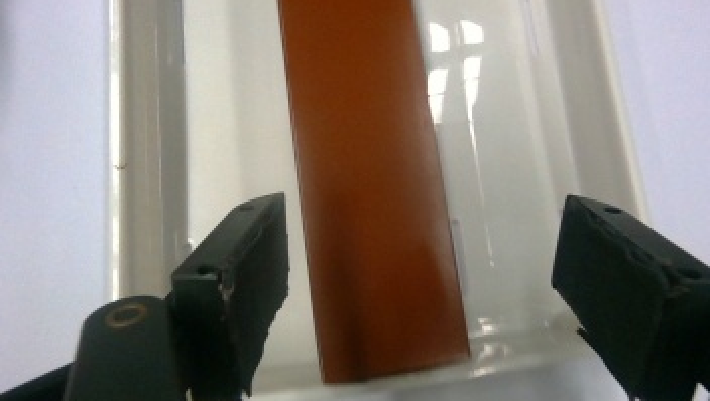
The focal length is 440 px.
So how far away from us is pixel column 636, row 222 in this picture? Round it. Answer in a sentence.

The estimated depth of pixel column 636, row 222 from the camera is 8cm.

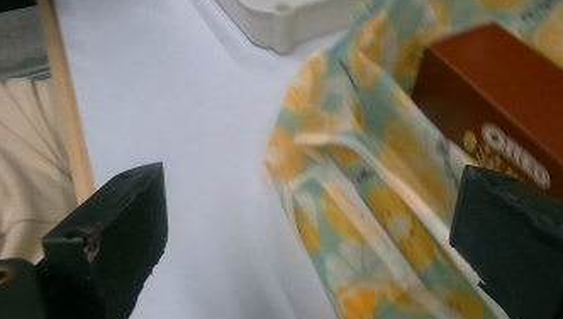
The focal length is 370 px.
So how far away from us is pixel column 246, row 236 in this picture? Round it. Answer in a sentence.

The estimated depth of pixel column 246, row 236 from the camera is 20cm.

